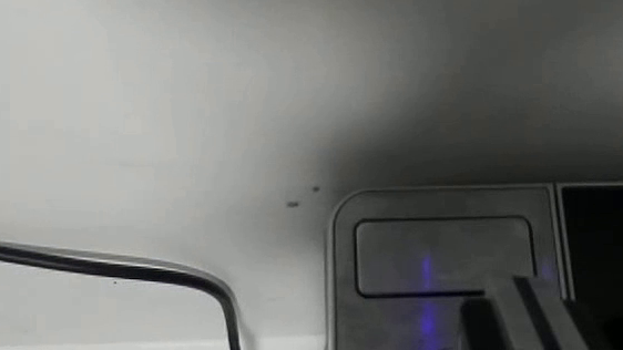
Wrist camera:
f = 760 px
- the surface at (119, 290) to the surface at (206, 113) straight line: 22 centimetres
- farther from camera (the surface at (598, 152) vs the surface at (119, 290)): the surface at (119, 290)
- the surface at (17, 205) distance from lens: 31 centimetres
